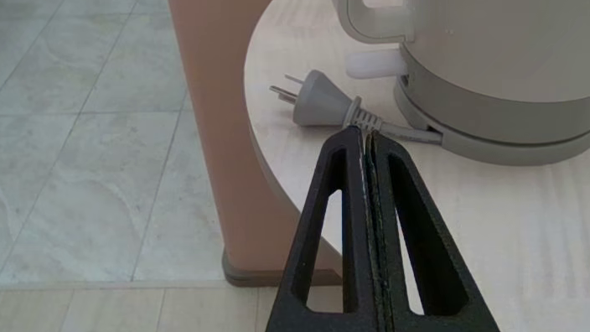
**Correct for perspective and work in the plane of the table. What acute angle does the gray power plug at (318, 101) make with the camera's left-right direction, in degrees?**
10°.

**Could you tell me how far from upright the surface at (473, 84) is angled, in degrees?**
4°.

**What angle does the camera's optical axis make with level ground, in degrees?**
44°.

